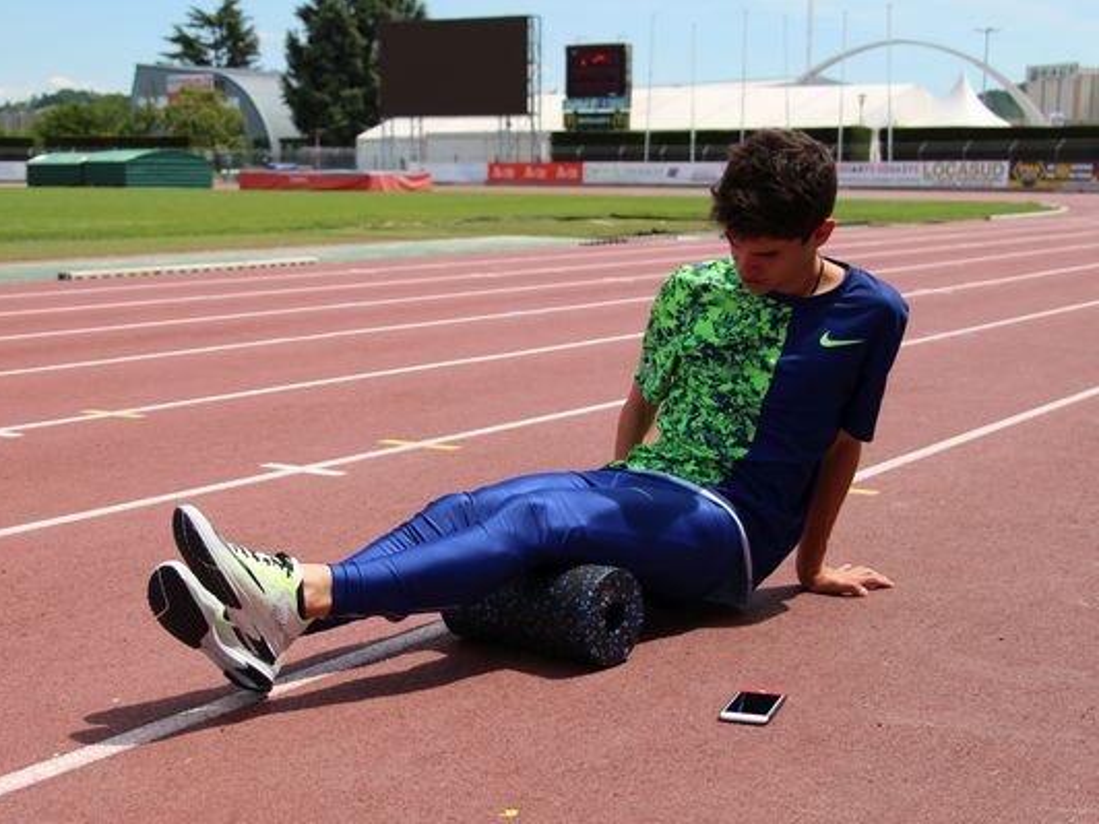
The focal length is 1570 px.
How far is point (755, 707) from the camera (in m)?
4.39
